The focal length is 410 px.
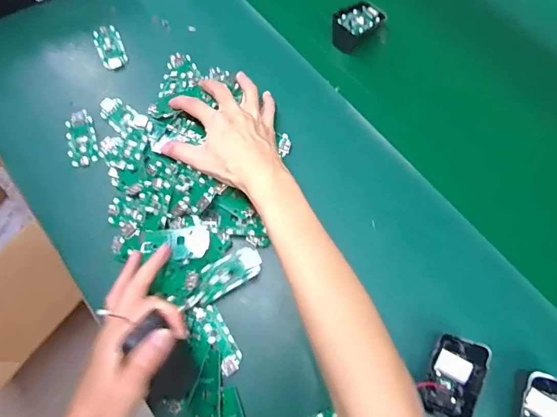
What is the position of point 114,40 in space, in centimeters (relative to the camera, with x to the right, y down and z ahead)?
(-20.6, -21.2, 49.9)

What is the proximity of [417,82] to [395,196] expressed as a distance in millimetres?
539

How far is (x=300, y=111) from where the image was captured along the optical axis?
45.9cm

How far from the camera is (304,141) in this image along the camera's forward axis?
1.498 ft

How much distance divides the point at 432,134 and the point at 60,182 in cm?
71.1

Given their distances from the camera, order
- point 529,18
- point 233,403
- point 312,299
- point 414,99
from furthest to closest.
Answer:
point 414,99 → point 529,18 → point 233,403 → point 312,299

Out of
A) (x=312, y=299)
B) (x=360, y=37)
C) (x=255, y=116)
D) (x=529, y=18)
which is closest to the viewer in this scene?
(x=312, y=299)

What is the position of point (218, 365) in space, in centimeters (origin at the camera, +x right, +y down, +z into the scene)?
(-5.4, 13.9, 38.5)

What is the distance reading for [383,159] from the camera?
17.35 inches

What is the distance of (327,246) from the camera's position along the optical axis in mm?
335

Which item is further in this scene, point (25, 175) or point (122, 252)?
point (25, 175)

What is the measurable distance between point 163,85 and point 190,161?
12.5cm

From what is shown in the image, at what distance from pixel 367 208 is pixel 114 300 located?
0.861 feet

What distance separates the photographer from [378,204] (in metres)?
0.437

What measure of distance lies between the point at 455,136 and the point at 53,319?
901 millimetres

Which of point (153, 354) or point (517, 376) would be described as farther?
point (517, 376)

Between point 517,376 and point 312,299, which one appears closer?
point 312,299

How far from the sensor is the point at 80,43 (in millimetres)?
501

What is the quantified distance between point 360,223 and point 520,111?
525 mm

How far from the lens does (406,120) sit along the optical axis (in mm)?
888

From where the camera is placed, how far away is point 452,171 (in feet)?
2.777

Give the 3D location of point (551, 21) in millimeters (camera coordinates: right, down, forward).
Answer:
(484, -333, 691)

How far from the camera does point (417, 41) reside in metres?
0.869
